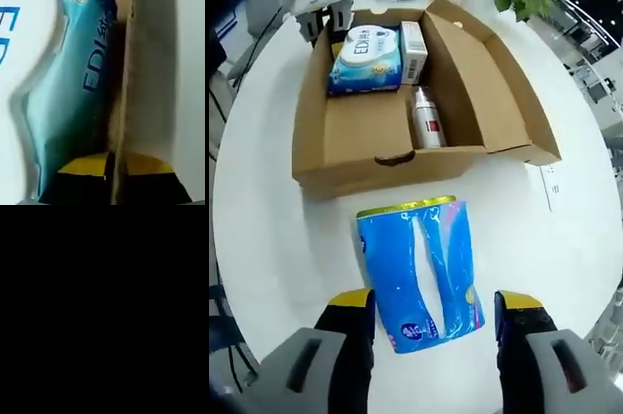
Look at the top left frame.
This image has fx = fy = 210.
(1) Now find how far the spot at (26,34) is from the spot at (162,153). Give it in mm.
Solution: approx. 102mm
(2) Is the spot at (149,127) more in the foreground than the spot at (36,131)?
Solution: no
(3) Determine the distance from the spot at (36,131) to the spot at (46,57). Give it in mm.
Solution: approx. 28mm
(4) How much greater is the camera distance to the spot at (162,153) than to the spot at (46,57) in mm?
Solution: approx. 50mm
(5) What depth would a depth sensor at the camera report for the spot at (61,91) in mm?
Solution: approx. 81mm
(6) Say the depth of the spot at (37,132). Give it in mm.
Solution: approx. 78mm
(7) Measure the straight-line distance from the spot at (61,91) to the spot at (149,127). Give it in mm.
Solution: approx. 66mm
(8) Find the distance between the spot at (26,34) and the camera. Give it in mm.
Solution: approx. 74mm
